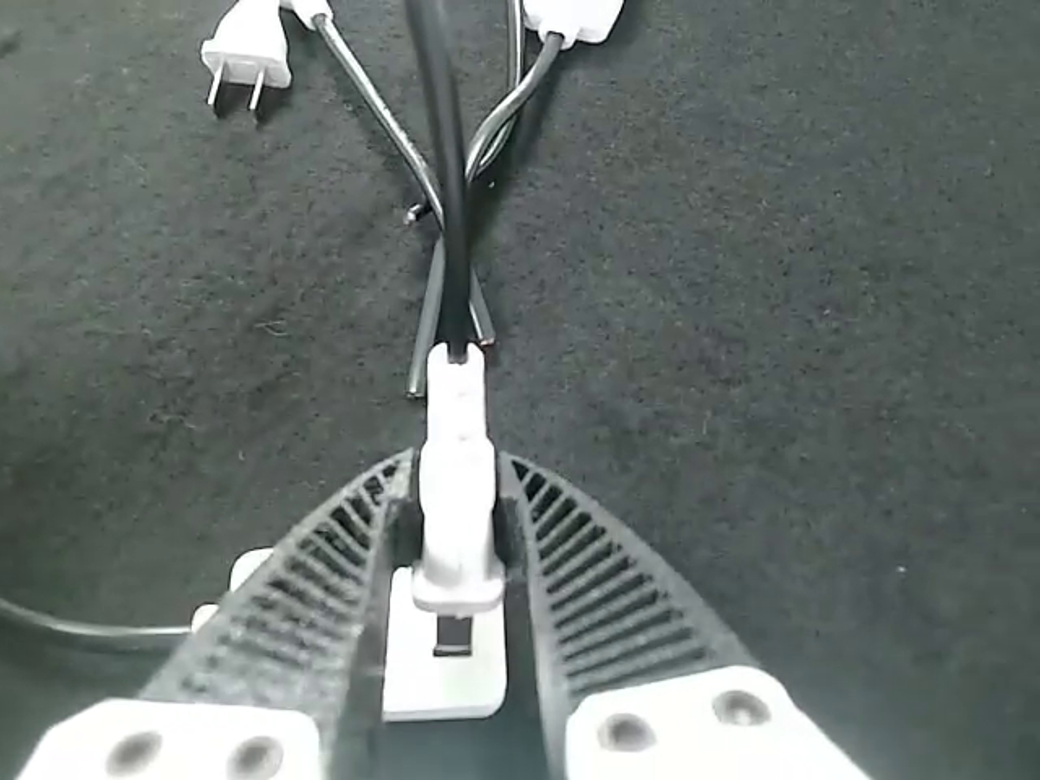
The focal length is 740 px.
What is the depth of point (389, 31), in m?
0.237
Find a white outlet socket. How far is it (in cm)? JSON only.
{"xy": [433, 683], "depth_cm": 13.1}
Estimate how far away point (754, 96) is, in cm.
22.2
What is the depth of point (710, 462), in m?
0.165
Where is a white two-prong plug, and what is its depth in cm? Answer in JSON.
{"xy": [455, 528], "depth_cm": 12.0}
